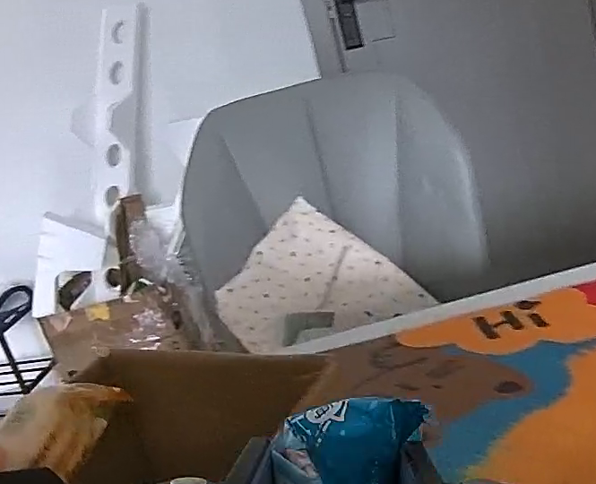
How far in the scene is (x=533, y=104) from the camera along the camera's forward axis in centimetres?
188.5

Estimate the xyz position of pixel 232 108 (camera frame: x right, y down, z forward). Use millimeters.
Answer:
(-113, -228, 1131)

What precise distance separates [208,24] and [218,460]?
5.437ft

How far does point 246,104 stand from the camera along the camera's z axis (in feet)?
3.736

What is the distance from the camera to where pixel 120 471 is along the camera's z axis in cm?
35.8

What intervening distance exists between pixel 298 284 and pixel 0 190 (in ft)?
4.346

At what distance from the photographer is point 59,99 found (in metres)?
1.868

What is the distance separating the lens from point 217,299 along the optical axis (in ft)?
3.325

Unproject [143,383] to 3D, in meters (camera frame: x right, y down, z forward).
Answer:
(-0.084, 0.075, 0.352)

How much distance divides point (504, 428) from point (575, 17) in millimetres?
1777

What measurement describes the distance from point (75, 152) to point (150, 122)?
248 millimetres

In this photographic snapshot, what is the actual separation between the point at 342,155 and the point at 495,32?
3.247ft

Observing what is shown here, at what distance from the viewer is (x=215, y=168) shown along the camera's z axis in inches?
42.59

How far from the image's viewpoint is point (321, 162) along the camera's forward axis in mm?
1113

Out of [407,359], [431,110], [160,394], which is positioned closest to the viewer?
[160,394]

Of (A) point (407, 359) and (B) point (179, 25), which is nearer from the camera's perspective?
(A) point (407, 359)

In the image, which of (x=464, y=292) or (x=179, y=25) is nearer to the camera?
(x=464, y=292)

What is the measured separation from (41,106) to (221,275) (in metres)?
1.148

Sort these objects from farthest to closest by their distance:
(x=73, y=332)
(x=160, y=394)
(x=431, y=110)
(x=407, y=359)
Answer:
(x=73, y=332) > (x=431, y=110) > (x=407, y=359) > (x=160, y=394)

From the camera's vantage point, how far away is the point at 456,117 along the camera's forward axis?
1900 millimetres

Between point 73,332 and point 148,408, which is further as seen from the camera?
point 73,332

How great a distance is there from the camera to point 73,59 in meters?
1.836

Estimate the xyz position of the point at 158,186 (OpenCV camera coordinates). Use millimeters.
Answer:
(-402, -161, 1899)
